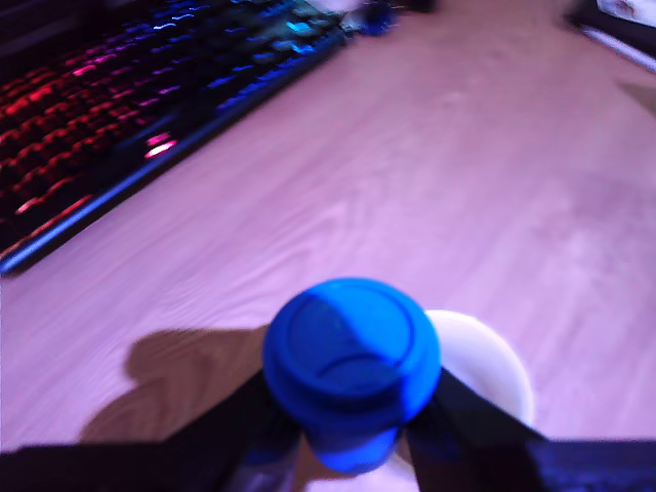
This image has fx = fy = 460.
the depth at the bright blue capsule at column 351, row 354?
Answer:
8.8 cm.
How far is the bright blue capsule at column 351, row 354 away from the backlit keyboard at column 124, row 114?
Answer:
31.9 cm.
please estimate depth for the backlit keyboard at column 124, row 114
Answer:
34.0 cm.
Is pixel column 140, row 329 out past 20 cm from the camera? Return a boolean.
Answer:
True
